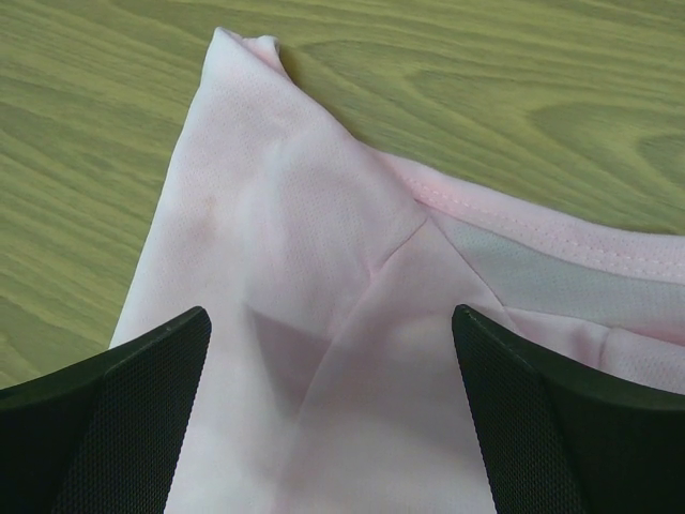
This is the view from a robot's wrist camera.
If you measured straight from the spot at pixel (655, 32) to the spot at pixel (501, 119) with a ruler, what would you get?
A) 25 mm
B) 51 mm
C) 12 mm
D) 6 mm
B)
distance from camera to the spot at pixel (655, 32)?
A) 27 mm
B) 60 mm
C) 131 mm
C)
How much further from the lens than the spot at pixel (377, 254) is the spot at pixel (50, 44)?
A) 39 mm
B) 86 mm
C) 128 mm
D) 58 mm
A)
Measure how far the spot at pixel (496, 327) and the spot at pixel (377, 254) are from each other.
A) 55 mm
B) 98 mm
A)
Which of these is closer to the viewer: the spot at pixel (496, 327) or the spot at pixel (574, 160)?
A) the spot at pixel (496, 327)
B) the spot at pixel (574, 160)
A)
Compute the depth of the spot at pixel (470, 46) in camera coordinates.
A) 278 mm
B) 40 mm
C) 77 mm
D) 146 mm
D)
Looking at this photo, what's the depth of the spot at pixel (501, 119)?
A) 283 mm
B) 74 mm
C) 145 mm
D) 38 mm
C)
